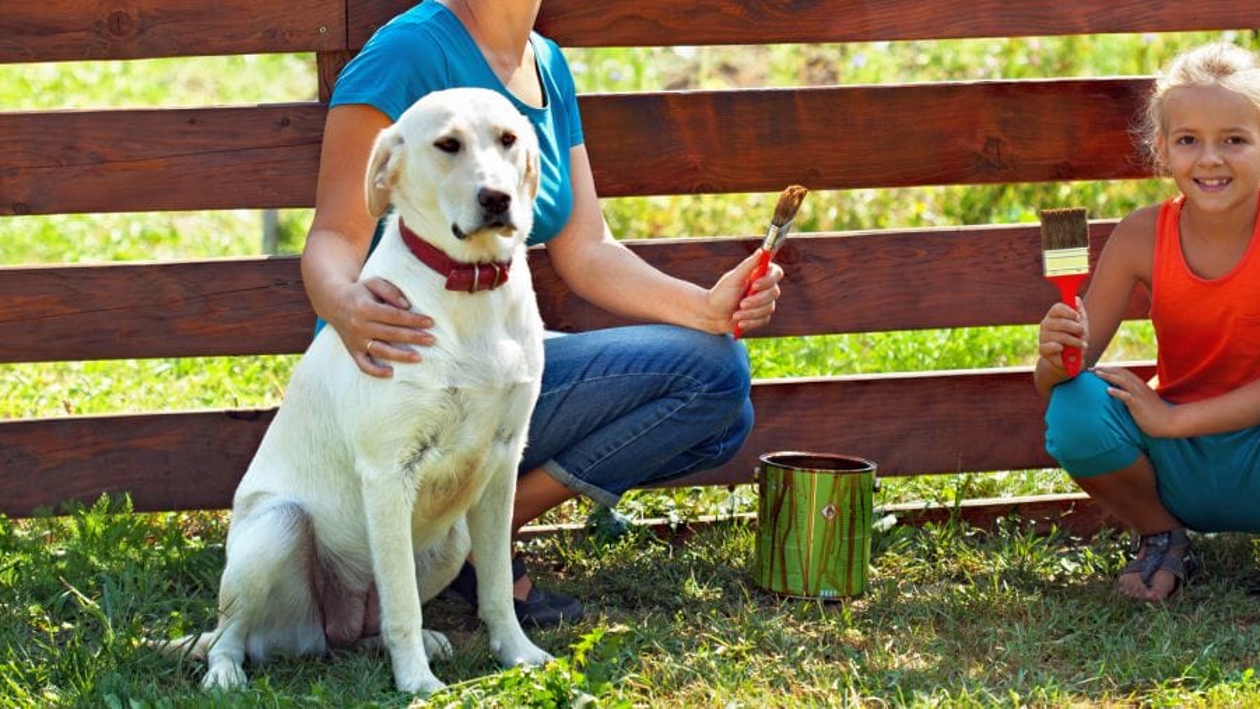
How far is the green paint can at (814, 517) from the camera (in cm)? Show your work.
Endpoints: (814, 453), (814, 599)
Physical size ≈ 34.4 cm
Apparent size = 599 − 453 = 146 px
Focal length ≈ 1650 px
Depth = focal length × physical size ÷ apparent size = 1650 × 34.4 ÷ 146 = 388.8 cm
